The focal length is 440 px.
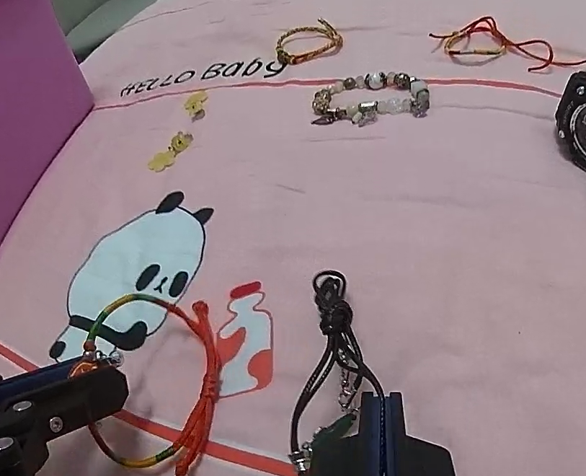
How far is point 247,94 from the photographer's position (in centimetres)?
32.9

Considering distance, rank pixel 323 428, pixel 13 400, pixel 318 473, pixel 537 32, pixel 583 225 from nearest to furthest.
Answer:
pixel 318 473, pixel 13 400, pixel 323 428, pixel 583 225, pixel 537 32

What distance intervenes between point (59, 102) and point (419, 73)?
0.341m

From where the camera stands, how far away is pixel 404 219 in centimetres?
20.1

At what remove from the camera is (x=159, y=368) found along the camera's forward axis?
0.190 m

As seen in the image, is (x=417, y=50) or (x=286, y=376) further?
(x=417, y=50)

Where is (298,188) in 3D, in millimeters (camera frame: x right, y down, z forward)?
(2, -26, 237)

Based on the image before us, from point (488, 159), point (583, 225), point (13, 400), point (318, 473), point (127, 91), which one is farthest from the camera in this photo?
point (127, 91)

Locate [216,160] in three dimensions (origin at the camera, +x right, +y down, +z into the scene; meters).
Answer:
(-0.050, -0.050, 0.279)

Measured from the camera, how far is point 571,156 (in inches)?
7.81

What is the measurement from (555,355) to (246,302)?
13.1 centimetres

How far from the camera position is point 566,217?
0.572ft

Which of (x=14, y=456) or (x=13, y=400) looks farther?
(x=13, y=400)

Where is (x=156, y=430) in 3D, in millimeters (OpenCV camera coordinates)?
(-61, 78, 170)

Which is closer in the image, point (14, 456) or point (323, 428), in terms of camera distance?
point (14, 456)

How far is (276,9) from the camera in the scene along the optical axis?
455mm

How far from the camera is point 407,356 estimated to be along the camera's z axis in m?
0.156

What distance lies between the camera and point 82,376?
145 mm

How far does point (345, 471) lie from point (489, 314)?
0.099m

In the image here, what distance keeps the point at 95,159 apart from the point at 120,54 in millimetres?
276

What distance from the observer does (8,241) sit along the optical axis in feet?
1.075

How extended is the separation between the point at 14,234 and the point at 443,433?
1.185 ft

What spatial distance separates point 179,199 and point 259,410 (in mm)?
148
